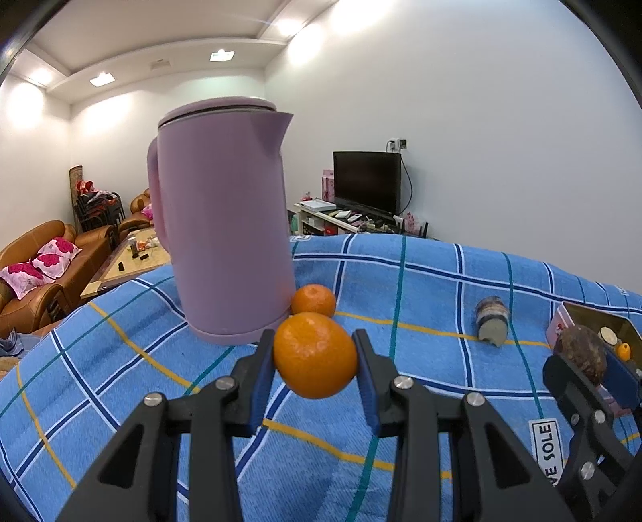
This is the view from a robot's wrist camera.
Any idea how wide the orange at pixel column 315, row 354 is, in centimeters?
Probably around 3.3 centimeters.
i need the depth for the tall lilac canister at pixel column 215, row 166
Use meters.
Roughly 0.167 meters.
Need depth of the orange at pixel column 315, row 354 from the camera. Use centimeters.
I'd say 9.2 centimeters.
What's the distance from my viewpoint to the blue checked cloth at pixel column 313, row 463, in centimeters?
Estimated at 12.4 centimeters.
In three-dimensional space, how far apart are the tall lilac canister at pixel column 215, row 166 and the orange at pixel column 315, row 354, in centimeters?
Just about 15.8 centimeters.
